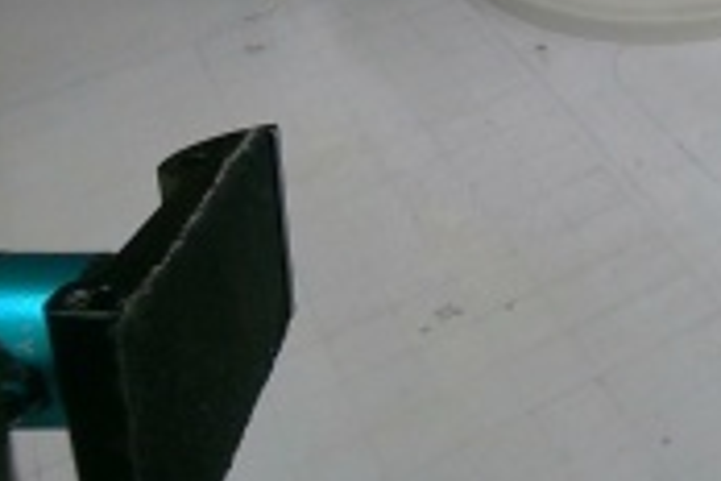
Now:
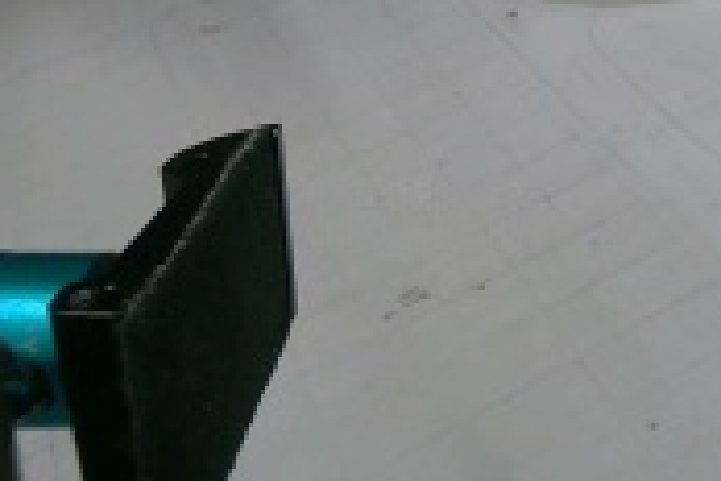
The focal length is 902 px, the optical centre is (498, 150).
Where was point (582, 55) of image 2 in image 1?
[606, 90]
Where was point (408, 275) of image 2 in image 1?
[442, 292]
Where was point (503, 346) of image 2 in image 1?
[530, 362]
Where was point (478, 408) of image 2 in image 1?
[507, 418]
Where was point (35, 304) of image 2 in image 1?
on the gripper
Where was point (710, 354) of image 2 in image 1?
[720, 377]
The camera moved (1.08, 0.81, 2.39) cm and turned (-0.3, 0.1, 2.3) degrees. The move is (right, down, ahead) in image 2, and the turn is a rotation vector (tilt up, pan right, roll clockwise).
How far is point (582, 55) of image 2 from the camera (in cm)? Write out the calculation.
Same point in image 1: (606, 90)
Lens distortion: small
With the camera's turn undone = (606, 90) rotated by (0.3, -0.1, -2.3) degrees = (602, 81)
Shift in y = 81 − 55 = 26 px
Pixels from centre = 81 − 150 = -69 px
Depth = (focal length × move down − pixels from centre × move ahead) / shift = (902 × 0.81 − (-69) × 2.39) / 26 = (730.62 − (-164.91)) / 26 = 895.53 / 26 = 34.4 cm
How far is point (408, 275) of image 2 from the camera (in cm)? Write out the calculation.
Same point in image 1: (442, 292)
Lens distortion: small
With the camera's turn undone = (442, 292) rotated by (0.3, -0.1, -2.3) degrees = (446, 289)
Shift in x = 446 − 408 = 38 px
Pixels from centre = 446 − 498 = -52 px
Depth = (focal length × move right − pixels from centre × move ahead) / shift = (902 × 1.08 − (-52) × 2.39) / 38 = (974.16 − (-124.28)) / 38 = 1098.44 / 38 = 28.9 cm
